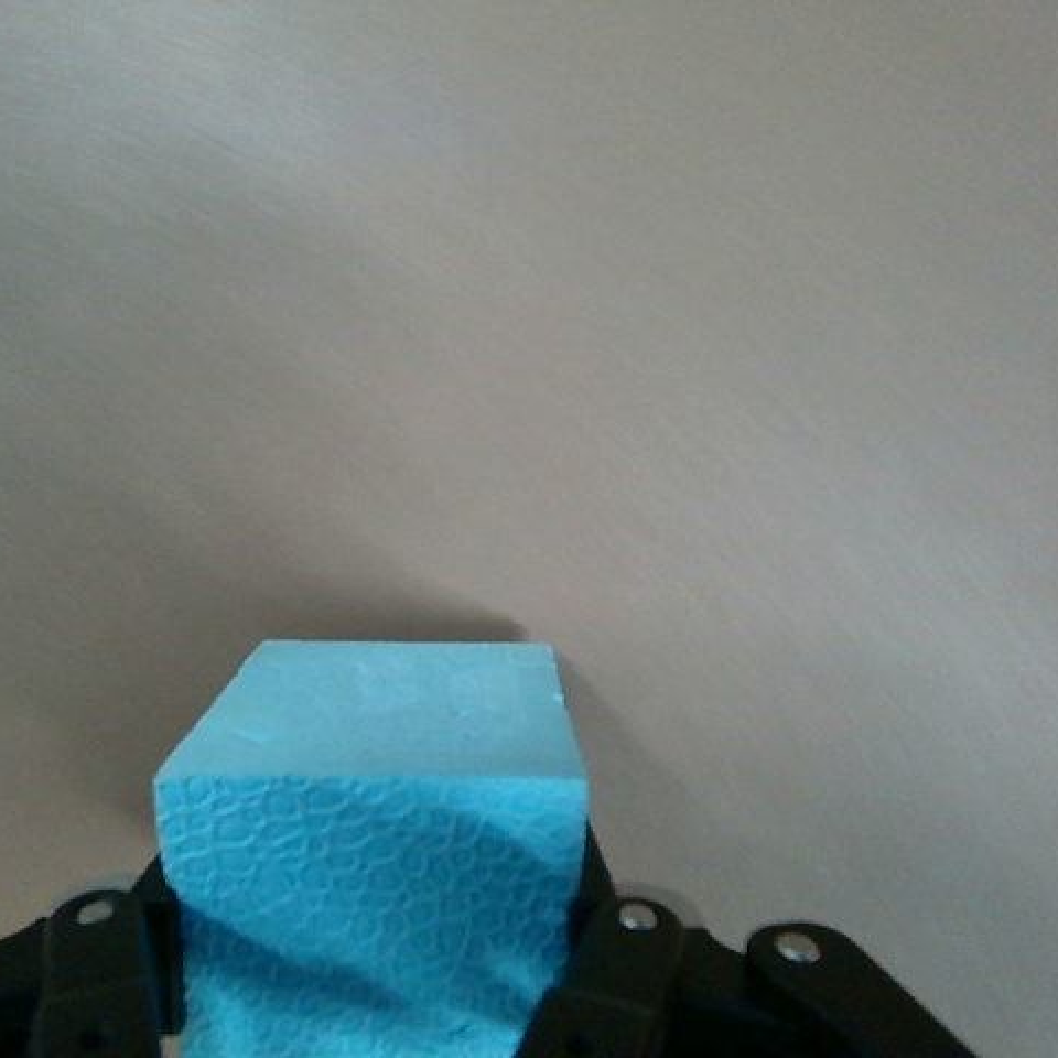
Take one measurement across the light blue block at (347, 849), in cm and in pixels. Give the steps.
Real span: about 5.6 cm
Edge pixels: (162, 849), (583, 849)
Apparent span = 583 - 162 = 421 px
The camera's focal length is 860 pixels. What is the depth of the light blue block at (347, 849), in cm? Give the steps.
Depth = focal length * real span / apparent span = 860 * 5.6 / 421 = 11.4 cm
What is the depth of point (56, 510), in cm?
18.3
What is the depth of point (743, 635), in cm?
18.2
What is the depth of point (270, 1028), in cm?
11.7
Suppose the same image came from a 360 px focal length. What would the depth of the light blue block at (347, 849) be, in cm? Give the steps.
Depth = focal length * real span / apparent span = 360 * 5.6 / 421 = 4.8 cm
